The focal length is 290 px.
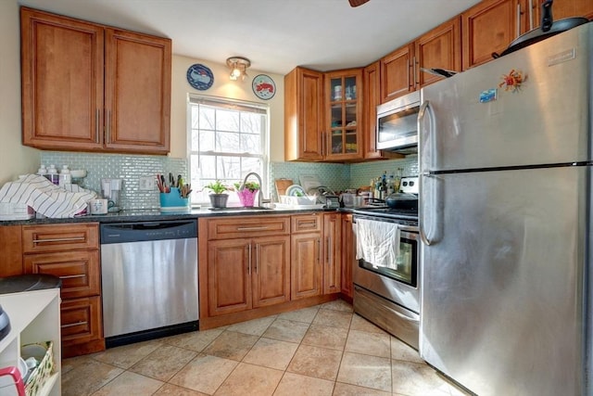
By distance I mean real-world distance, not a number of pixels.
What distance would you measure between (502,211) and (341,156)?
73.6 inches

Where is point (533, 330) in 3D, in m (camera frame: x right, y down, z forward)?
(0.98, 0.55, 1.21)

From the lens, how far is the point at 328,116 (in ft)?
10.1

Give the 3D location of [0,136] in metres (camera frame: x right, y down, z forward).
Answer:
(-1.79, -0.37, 1.76)

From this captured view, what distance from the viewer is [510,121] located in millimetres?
1271

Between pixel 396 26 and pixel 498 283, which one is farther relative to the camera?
pixel 396 26

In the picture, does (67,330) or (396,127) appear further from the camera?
(396,127)

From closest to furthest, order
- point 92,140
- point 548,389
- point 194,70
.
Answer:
point 548,389 → point 92,140 → point 194,70

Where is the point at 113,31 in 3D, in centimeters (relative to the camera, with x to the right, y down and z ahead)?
(-139, -126, 222)

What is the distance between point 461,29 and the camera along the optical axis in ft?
6.74

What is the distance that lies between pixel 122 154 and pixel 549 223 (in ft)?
9.36

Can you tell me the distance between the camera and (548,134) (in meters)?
1.15

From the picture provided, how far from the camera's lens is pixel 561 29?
1214 millimetres

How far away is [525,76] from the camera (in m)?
1.22

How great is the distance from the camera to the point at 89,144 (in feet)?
7.13

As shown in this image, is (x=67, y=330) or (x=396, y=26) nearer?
(x=67, y=330)

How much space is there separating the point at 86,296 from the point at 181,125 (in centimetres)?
161

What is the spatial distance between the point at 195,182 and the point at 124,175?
59 centimetres

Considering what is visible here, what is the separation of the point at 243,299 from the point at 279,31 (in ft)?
6.97

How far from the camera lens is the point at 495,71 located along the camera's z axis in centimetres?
133

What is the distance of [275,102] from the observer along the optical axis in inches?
125

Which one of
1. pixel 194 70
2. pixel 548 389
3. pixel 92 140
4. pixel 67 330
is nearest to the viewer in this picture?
pixel 548 389

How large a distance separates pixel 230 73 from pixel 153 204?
4.81 feet
